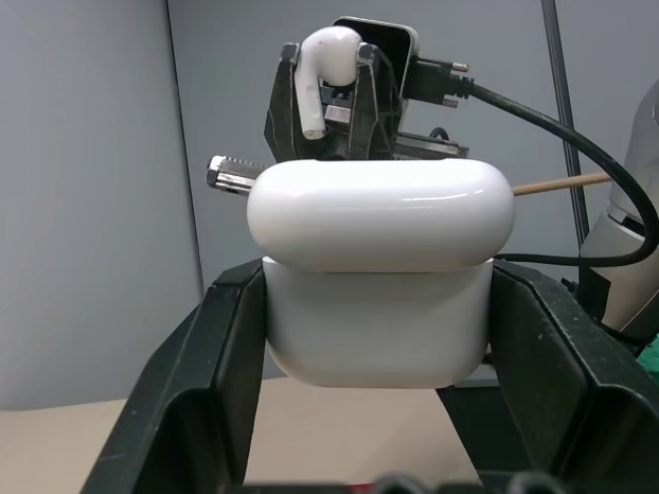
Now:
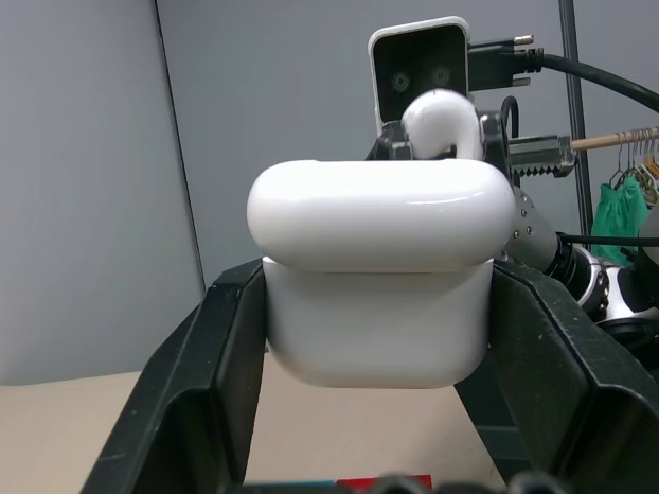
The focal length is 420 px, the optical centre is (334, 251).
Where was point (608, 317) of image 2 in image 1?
hidden
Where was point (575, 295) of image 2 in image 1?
hidden
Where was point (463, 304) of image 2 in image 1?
moved
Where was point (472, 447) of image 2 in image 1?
[459, 466]
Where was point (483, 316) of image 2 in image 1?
on the gripper
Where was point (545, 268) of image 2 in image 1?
hidden
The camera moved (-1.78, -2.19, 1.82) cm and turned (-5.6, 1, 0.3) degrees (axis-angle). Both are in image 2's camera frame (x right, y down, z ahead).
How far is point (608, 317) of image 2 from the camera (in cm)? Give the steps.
In image 1: hidden, so can't triangulate
Depth by eye ≈ 30.8 cm
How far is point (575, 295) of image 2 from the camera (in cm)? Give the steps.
In image 1: hidden, so can't triangulate
Depth by eye ≈ 31.1 cm
